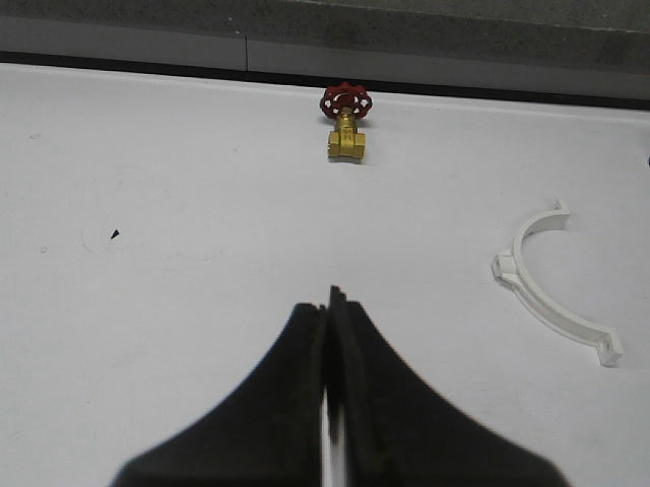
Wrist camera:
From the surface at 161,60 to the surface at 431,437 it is 55.4 cm.
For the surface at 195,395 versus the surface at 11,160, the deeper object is the surface at 11,160.
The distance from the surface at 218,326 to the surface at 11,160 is 25.2 cm.
